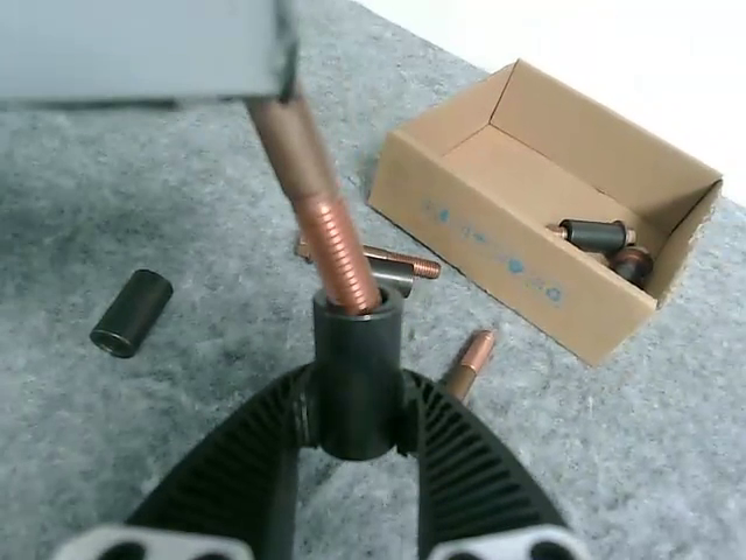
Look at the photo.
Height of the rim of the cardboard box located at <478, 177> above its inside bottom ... 0.049 metres
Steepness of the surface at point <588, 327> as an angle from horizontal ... 89°
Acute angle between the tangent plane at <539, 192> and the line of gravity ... 89°
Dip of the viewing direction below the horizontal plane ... 47°
